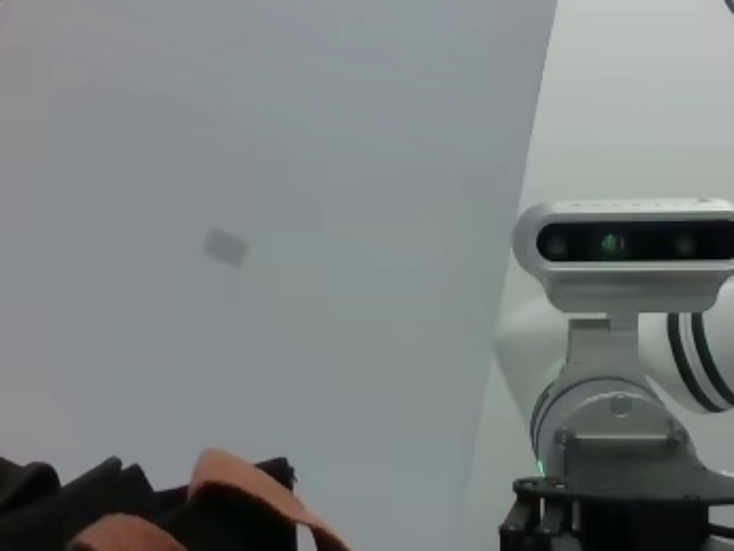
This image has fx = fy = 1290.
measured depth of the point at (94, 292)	37 inches
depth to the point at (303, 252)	36 inches
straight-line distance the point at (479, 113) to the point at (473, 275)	5 inches
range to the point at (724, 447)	77 inches
